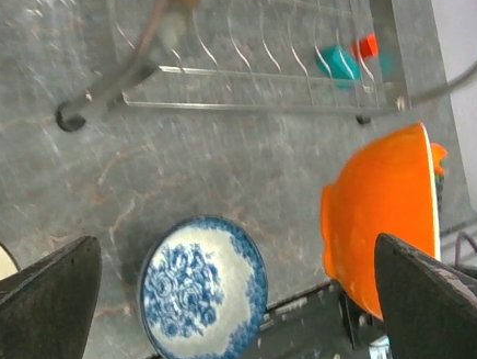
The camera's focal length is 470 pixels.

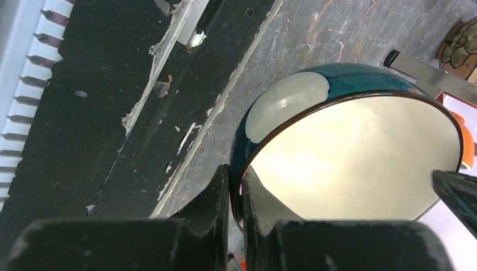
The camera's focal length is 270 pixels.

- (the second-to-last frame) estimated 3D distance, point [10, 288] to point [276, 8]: 49.6 cm.
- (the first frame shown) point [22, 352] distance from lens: 9.5 cm.
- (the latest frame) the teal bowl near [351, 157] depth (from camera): 16.5 cm.
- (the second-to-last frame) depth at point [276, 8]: 53.7 cm.
